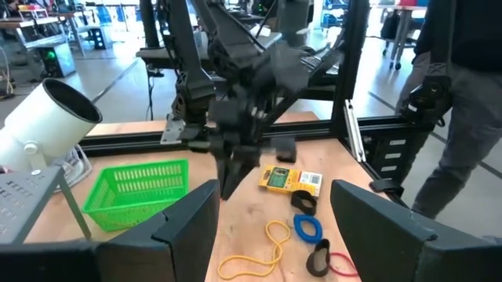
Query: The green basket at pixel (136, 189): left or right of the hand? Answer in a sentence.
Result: To center on the green basket at pixel (136, 189), the arm must translate left.
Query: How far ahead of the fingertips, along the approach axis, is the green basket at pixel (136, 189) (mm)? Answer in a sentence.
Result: The along-axis distance from the fingertips to the green basket at pixel (136, 189) works out to 320 mm.
